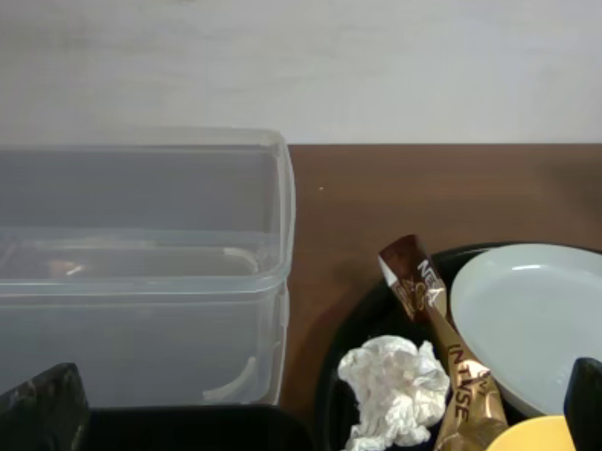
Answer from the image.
**Do you think the spot at (x=358, y=310) or the spot at (x=425, y=70) is closer to the camera?**
The spot at (x=358, y=310).

**Do you think the spot at (x=473, y=165) or the spot at (x=442, y=319) is closer to the camera?**
The spot at (x=442, y=319).

**Do you think the spot at (x=308, y=311) or the spot at (x=424, y=232) is closer to the camera?**
The spot at (x=308, y=311).

**Depth of the spot at (x=526, y=249) from the viewer?**
Approx. 40.0cm.

